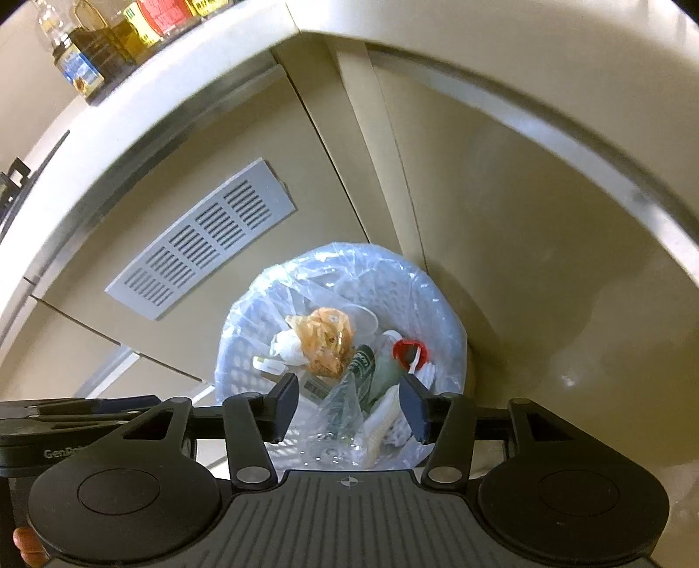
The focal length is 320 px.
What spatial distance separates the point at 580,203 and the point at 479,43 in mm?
79

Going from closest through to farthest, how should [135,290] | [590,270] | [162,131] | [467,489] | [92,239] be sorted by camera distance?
1. [467,489]
2. [590,270]
3. [162,131]
4. [92,239]
5. [135,290]

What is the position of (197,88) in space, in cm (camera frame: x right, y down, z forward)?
(-11.1, -15.9, 19.1)

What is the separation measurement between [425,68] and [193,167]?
0.215 meters

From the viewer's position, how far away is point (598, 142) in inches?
3.06

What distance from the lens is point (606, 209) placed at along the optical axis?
9.6 cm

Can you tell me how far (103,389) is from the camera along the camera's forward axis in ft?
1.273

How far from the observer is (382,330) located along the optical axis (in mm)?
341

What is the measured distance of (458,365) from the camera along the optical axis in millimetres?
248

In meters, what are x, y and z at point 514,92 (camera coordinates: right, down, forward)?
(0.069, -0.084, 0.100)

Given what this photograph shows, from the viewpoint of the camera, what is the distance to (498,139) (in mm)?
137

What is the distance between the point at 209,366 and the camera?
0.476m

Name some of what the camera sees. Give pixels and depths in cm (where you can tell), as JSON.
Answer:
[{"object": "red cap", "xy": [406, 350], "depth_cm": 31.2}, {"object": "clear plastic bag", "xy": [341, 406]}]

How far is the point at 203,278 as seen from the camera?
14.03 inches

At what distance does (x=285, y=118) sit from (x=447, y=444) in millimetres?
294

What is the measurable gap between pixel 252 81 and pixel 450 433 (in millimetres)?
284

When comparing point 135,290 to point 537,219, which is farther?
point 135,290

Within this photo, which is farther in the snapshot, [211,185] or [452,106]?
[211,185]
